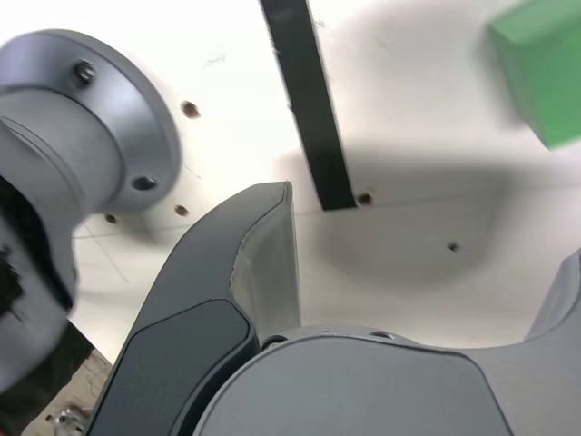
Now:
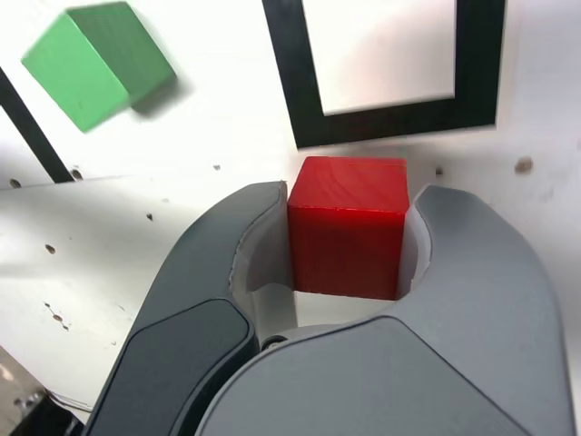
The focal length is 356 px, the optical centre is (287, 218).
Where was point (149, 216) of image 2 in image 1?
[451, 247]
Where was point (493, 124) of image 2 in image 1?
out of view
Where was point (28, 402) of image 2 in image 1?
[61, 417]
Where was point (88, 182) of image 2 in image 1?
[378, 208]
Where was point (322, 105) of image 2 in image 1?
out of view
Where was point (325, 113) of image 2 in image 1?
out of view
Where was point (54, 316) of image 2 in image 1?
hidden
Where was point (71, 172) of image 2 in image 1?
[358, 196]
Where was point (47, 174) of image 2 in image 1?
[316, 201]
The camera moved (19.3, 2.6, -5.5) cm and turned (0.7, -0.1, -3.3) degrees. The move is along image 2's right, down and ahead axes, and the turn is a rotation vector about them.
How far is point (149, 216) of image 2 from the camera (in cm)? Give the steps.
Same point in image 1: (451, 247)
Lens distortion: small
Without the rotation = (451, 247) rotated by (-0.7, 0.1, 3.3) degrees = (450, 261)
Shift in x = 450 - 149 = 301 px
Pixels from centre = 450 - 287 = 163 px
Depth = (focal length · move right - pixels from centre · move ahead) / shift = (356 · 19.3 - 163 · (-5.5)) / 301 = (6870.8 - (-896.5)) / 301 = 7767.3 / 301 = 25.8 cm
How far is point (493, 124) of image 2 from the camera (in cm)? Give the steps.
Same point in image 1: out of view, so can't triangulate
Depth by eye ≈ 16.4 cm
